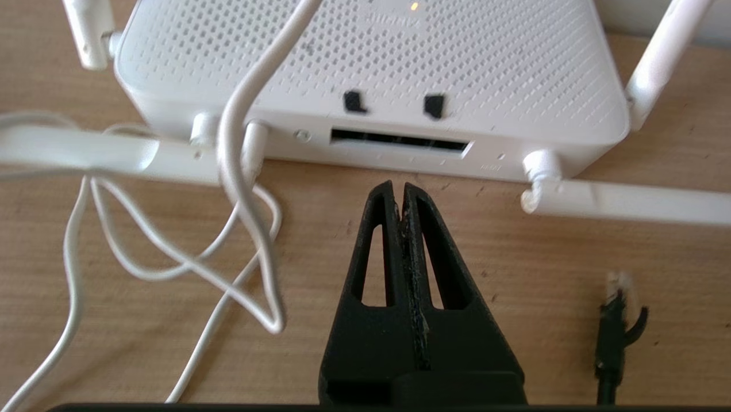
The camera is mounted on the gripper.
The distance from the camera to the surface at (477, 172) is 17 cm.
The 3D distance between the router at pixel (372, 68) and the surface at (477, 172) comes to 7 cm.
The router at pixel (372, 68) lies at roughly 15 cm from the camera.
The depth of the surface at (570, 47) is 17 cm.
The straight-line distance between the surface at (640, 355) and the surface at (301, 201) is 16 cm.
